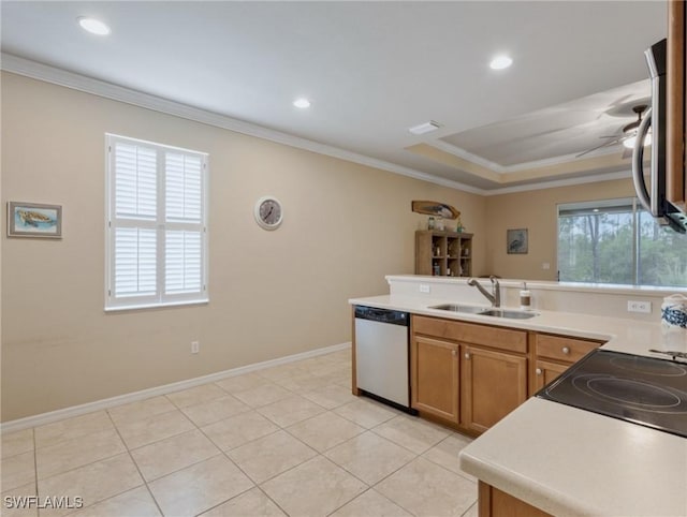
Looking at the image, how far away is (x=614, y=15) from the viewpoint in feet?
6.98

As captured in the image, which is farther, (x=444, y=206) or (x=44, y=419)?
(x=444, y=206)

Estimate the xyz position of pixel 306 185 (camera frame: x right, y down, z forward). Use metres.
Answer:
(-0.48, -0.95, 4.46)

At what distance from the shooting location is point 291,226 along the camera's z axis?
14.1 feet

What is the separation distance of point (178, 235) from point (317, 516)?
272 cm

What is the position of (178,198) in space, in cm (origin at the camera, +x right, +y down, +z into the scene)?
(-163, -59, 343)

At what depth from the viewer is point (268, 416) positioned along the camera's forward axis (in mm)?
2857

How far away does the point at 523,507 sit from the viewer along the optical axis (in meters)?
0.71

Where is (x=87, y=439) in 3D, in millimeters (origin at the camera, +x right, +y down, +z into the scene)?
(-1844, 1303, 2498)

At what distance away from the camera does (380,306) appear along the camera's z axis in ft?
9.87

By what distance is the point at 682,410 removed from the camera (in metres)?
0.93

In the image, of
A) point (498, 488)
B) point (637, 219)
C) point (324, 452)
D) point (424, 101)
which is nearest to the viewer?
point (498, 488)

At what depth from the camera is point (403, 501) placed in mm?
1865

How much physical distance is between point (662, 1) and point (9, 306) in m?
4.72

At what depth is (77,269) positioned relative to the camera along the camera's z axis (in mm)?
2877

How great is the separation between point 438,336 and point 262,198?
2509 mm

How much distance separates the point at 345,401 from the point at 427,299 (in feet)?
3.98

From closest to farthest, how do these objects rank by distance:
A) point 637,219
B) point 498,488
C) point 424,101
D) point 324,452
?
point 498,488, point 324,452, point 424,101, point 637,219

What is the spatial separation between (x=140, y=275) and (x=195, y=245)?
58 cm

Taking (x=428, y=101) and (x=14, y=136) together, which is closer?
(x=14, y=136)

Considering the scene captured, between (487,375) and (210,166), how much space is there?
3222mm

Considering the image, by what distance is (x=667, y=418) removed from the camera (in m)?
0.88

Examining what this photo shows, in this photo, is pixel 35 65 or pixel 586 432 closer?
pixel 586 432
